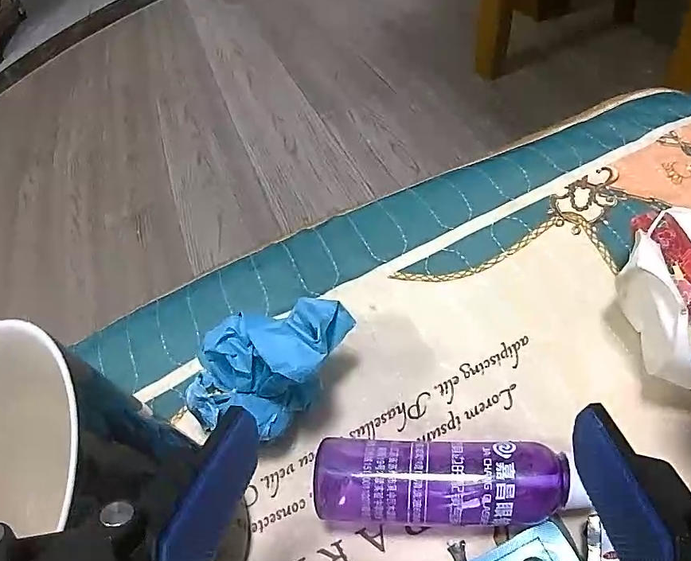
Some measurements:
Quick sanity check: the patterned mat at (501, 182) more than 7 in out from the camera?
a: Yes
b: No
a
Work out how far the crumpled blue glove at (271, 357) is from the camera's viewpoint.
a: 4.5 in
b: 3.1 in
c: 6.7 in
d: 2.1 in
c
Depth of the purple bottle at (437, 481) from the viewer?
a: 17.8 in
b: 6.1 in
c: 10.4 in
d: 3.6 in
b
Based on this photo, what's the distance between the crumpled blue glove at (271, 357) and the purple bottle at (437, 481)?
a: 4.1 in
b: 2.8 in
b
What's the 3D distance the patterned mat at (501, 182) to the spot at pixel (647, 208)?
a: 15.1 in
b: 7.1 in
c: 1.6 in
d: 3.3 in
d
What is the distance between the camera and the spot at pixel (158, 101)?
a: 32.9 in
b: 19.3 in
a
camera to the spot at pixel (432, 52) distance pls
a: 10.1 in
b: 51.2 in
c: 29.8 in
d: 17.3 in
c
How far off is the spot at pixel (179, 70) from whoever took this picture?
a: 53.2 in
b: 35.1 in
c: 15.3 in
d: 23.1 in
b
